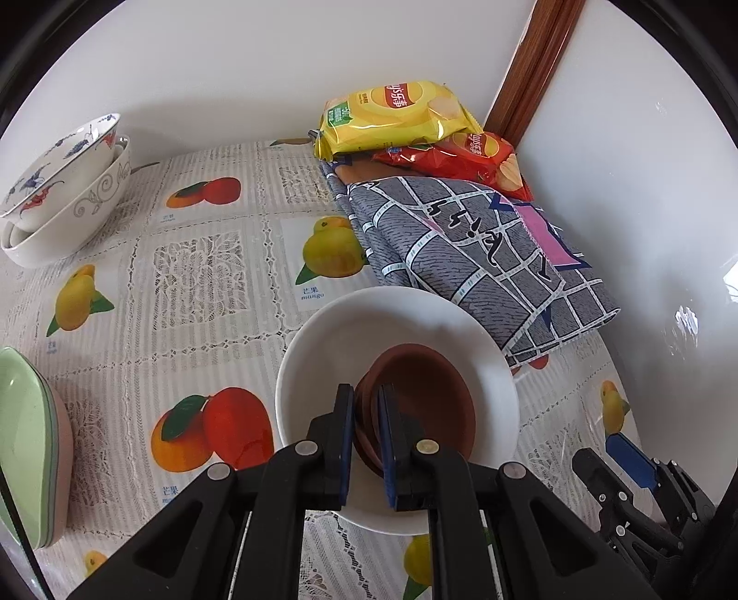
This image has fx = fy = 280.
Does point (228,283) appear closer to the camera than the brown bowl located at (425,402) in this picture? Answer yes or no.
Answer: No
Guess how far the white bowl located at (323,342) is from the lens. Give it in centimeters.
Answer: 13.5 cm
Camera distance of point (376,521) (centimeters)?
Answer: 9.4 cm
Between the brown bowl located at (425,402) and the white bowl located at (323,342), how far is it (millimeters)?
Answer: 59 mm
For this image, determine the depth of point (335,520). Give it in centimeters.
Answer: 13.6 cm
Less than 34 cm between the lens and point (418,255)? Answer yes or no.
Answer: Yes
